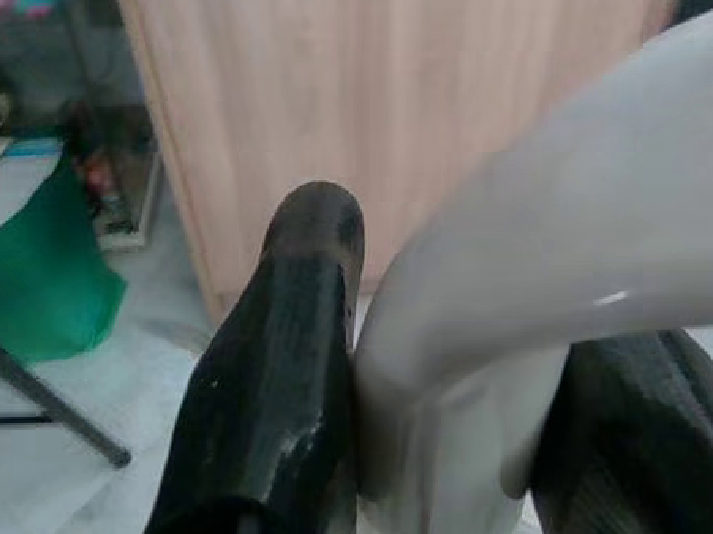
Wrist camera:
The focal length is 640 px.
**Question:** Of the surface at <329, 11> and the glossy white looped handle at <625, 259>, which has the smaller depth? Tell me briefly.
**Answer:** It's the glossy white looped handle at <625, 259>.

